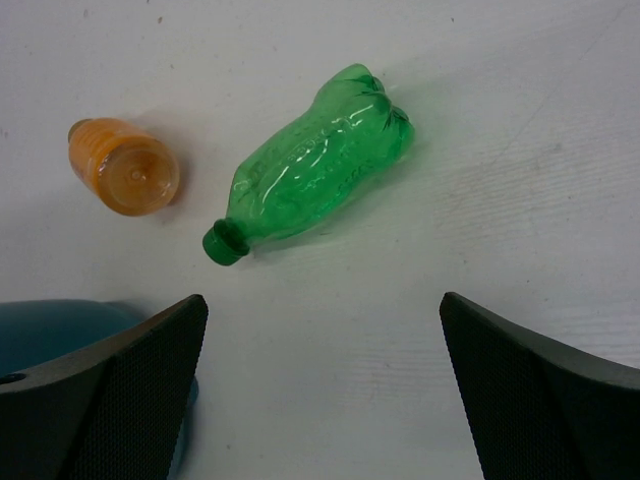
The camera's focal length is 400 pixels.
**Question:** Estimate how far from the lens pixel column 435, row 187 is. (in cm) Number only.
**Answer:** 25

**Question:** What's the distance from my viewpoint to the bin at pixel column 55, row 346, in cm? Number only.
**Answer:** 27

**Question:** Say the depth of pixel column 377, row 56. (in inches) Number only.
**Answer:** 11

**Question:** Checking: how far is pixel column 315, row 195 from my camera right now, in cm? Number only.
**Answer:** 25

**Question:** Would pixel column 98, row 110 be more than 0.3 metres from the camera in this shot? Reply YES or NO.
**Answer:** YES

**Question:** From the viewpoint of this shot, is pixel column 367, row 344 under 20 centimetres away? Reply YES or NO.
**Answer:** NO

